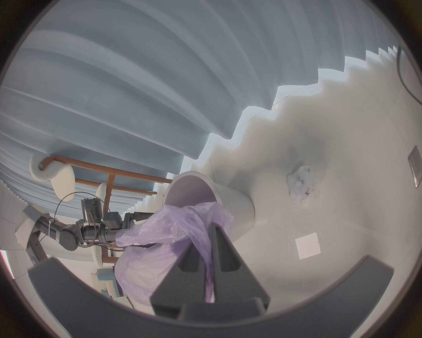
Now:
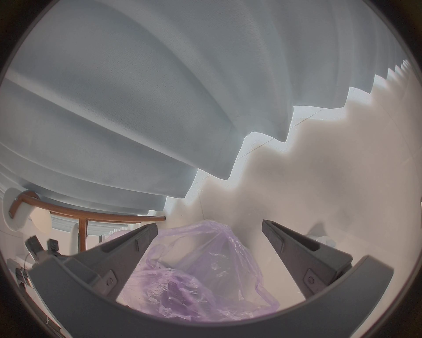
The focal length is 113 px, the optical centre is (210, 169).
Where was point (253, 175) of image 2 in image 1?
[250, 136]
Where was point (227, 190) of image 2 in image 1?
[231, 149]
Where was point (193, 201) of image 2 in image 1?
[204, 163]
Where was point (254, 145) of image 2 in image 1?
[251, 116]
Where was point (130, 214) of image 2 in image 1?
[151, 175]
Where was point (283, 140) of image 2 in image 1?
[270, 109]
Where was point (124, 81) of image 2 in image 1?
[173, 66]
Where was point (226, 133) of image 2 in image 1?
[229, 104]
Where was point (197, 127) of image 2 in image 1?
[210, 97]
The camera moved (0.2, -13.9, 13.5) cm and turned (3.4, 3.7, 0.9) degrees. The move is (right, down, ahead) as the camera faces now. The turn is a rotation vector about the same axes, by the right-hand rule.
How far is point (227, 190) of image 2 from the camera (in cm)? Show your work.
In image 1: (231, 149)
Lens distortion: small
Corrected for the turn = (231, 149) rotated by (-3.4, -3.7, -0.9) degrees = (223, 156)
Disparity in y = 156 - 190 = -34 px
Pixels from centre = 156 - 169 = -13 px
Depth = (focal length × move down - pixels from centre × move ahead) / disparity = (113 × (-13.9) - (-13) × 13.5) / (-34) = (-1570.7 - (-175.5)) / (-34) = -1395.2 / (-34) = 41.0 cm
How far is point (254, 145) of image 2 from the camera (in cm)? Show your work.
In image 1: (251, 116)
Lens distortion: too large to triangulate
Depth by eye ≈ 38.2 cm
